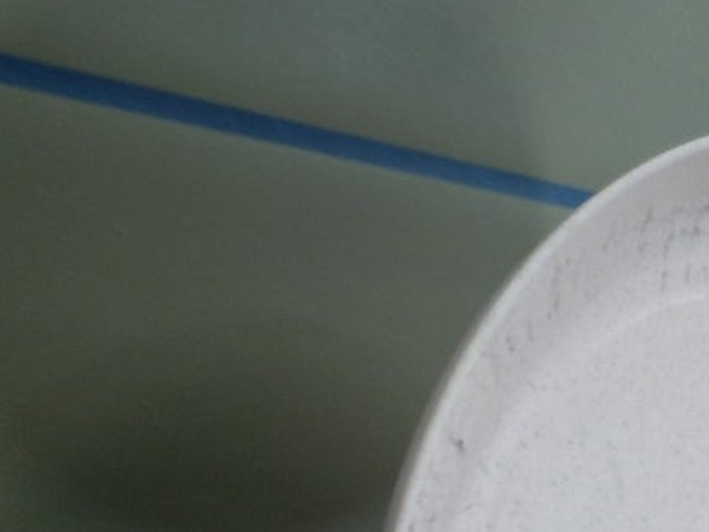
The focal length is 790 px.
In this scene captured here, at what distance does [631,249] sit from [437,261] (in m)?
0.135

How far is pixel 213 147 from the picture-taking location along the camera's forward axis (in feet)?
0.926

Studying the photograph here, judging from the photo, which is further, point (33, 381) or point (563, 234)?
point (33, 381)

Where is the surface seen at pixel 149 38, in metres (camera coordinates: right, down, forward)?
(-0.071, -0.079, 0.270)

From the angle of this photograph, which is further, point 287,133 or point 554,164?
point 554,164

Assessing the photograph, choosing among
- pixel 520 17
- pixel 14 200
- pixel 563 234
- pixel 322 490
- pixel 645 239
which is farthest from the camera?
pixel 520 17

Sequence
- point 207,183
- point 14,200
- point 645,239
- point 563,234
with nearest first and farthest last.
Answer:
1. point 563,234
2. point 645,239
3. point 14,200
4. point 207,183

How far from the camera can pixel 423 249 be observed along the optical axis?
32.2cm

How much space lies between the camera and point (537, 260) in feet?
0.560

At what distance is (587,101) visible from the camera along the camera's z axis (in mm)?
361

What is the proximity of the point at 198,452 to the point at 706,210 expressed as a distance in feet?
0.605

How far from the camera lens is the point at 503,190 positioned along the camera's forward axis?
34.4cm

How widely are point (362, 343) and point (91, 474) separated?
0.110 m

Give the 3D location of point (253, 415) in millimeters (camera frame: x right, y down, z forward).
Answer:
(-38, 55, 293)

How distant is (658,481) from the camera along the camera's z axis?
0.202 metres

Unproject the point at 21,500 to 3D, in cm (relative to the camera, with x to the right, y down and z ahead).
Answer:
(-11.0, 7.7, 25.7)

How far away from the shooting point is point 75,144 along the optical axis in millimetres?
260

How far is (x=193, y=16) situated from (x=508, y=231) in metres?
0.158

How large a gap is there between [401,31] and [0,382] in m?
0.198

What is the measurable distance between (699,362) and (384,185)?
0.472ft

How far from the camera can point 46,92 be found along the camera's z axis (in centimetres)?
25.5

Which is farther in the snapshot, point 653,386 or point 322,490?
point 322,490

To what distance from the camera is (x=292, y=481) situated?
30.1 centimetres
